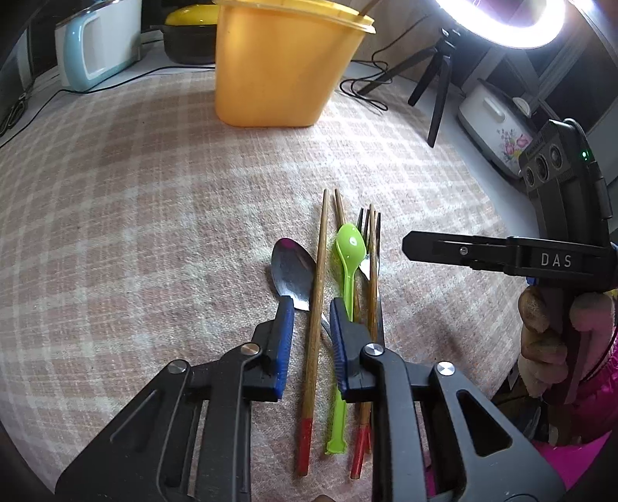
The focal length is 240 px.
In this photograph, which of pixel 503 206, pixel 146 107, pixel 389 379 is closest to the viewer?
pixel 389 379

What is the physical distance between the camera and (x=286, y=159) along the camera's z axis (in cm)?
21.3

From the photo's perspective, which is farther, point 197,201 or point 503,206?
point 503,206

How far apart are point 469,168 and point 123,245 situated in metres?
0.50

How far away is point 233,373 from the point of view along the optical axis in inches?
2.53

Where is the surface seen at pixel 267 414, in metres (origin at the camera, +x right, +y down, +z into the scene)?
(-0.027, 0.105, 0.118)

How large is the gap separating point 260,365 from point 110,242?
0.15m

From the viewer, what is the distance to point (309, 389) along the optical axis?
0.13 m

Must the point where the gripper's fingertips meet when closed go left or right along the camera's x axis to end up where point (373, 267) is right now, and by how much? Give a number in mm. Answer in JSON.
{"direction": "right", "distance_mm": 50}

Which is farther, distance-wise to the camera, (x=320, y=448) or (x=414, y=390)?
(x=320, y=448)

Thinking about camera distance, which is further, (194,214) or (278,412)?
(194,214)

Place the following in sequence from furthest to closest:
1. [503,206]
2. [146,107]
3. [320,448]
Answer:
[503,206]
[146,107]
[320,448]

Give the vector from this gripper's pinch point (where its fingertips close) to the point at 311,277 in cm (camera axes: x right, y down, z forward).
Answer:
(0.1, -1.2, 3.3)

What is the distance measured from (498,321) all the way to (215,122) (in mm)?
393

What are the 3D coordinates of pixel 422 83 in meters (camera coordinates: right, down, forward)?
(0.204, -0.291, 0.323)

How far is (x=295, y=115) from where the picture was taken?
0.22 metres

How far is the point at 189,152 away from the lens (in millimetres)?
184

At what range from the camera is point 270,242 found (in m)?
0.17

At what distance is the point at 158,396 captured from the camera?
0.166ft

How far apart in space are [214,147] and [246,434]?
0.22 m

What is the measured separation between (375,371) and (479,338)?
0.21 meters

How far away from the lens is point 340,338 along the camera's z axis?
0.09 meters

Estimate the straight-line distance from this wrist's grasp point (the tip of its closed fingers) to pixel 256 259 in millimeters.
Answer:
54

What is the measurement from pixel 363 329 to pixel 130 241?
0.532ft

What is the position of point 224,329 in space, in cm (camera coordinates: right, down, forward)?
(-5.3, 5.3, 13.6)

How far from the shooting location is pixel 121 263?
0.420 feet

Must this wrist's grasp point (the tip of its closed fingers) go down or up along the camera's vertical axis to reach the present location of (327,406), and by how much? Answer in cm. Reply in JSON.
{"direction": "down", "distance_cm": 7.2}
